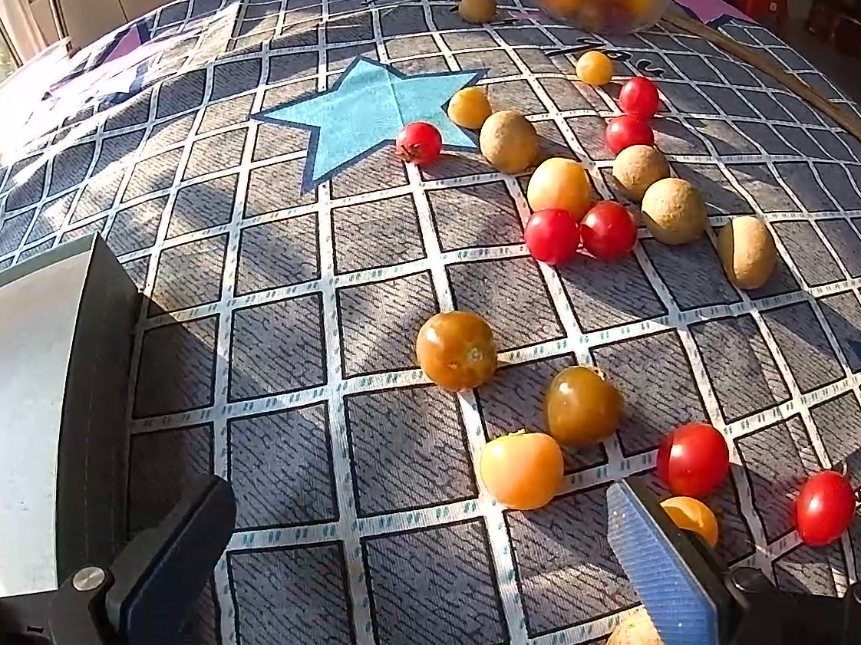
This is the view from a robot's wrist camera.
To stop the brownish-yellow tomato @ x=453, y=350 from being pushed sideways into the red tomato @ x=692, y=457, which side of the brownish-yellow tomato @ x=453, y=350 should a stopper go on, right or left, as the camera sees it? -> right
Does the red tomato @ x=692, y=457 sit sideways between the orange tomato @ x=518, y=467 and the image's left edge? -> no
